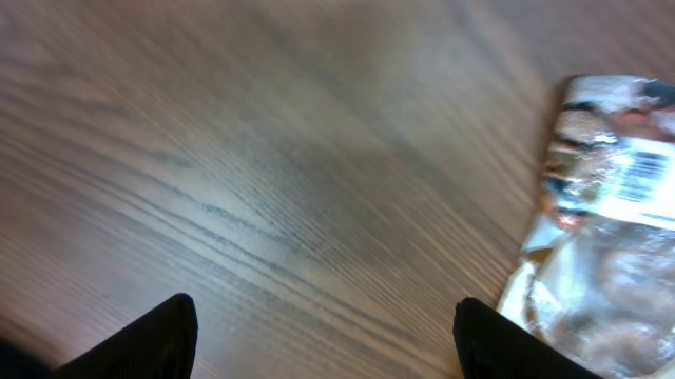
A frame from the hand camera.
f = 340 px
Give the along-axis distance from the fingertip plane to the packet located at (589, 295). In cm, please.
8.9cm

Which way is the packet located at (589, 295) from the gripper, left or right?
right

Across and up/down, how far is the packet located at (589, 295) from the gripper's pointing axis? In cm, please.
right 15.3cm, then down 7.3cm

